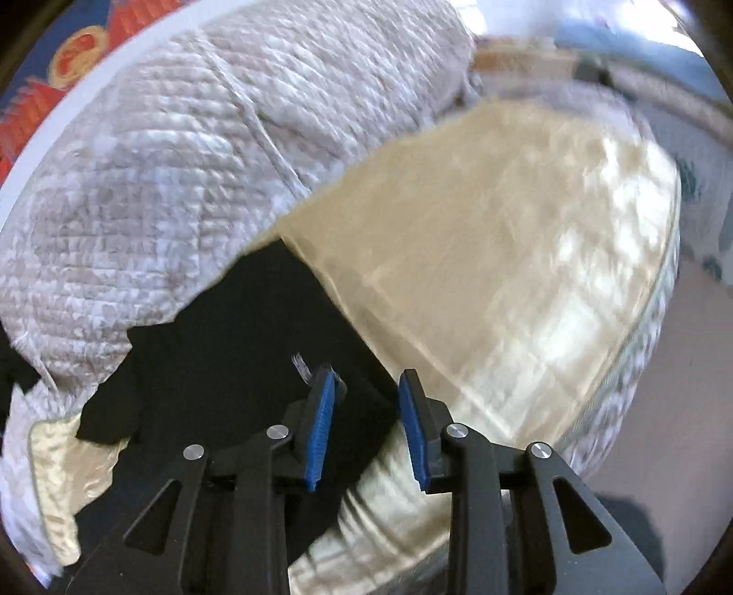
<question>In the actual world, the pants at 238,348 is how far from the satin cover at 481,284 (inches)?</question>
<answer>9.1 inches</answer>
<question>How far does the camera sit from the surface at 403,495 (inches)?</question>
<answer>5.3 inches</answer>
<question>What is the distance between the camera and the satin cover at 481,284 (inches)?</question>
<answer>8.2 inches</answer>
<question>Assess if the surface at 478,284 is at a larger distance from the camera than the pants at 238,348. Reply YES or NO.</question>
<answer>NO</answer>
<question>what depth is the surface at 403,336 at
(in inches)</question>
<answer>8.1 inches</answer>
